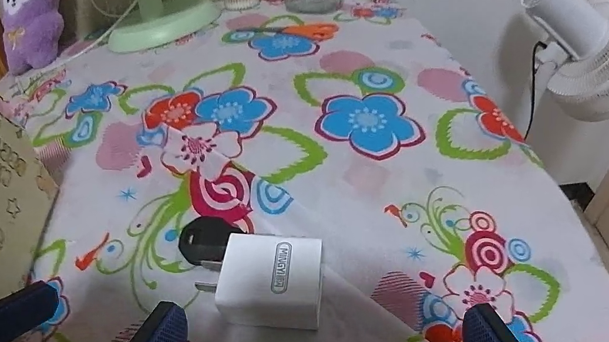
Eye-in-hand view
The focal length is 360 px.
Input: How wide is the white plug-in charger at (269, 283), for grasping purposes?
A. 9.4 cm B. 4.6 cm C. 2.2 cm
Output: B. 4.6 cm
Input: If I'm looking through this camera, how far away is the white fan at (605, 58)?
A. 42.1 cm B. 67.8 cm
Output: A. 42.1 cm
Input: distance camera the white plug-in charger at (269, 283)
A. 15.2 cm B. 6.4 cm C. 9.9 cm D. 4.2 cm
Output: A. 15.2 cm
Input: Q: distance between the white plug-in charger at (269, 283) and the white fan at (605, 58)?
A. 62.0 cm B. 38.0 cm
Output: A. 62.0 cm
